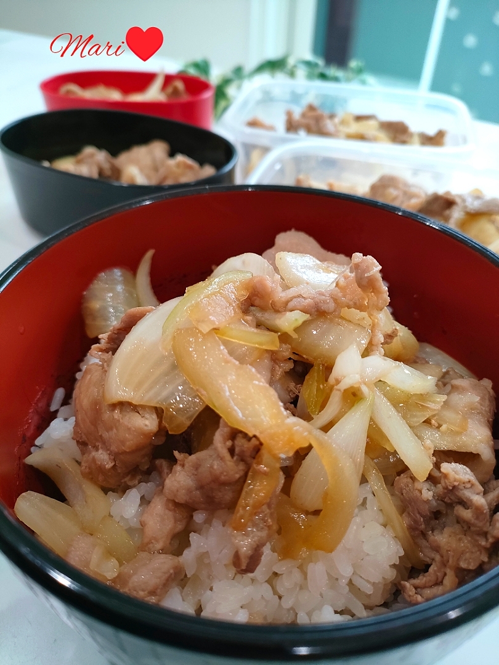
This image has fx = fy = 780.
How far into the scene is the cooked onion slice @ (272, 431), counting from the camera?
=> 18.5 cm
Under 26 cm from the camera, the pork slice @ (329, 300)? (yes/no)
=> yes
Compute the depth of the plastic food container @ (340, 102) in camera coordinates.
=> 54.4 cm
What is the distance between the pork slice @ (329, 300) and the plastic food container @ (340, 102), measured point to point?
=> 37.2 cm
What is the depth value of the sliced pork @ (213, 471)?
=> 18.8 cm
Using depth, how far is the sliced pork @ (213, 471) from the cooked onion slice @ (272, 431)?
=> 1.8 cm
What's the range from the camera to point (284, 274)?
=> 22.4 cm
